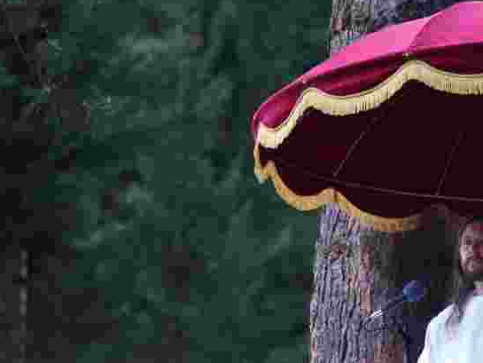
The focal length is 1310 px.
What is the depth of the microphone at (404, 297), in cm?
733.2
